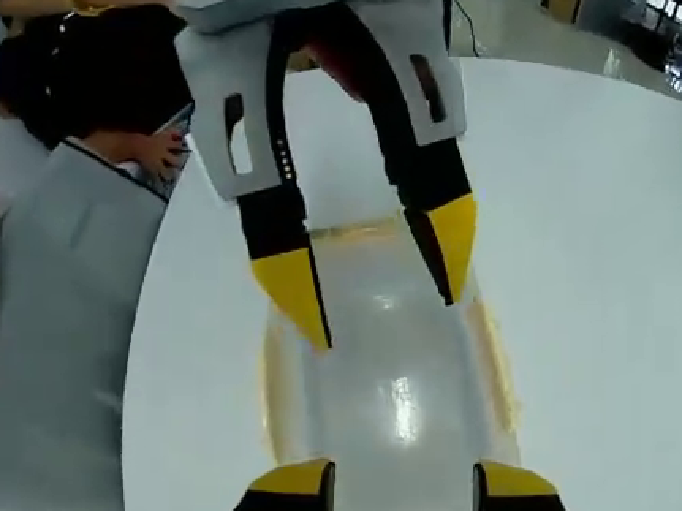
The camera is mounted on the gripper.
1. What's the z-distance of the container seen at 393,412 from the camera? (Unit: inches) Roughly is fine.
8 inches
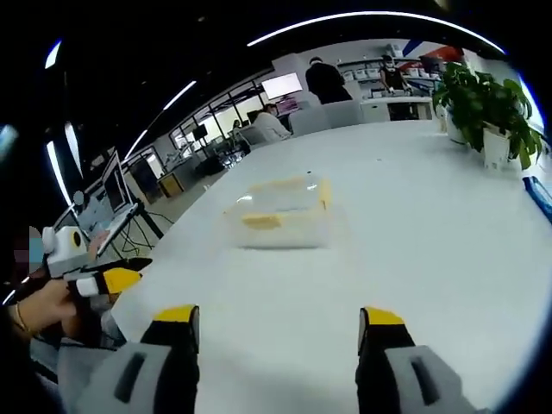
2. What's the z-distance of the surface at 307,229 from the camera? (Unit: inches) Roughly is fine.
10 inches
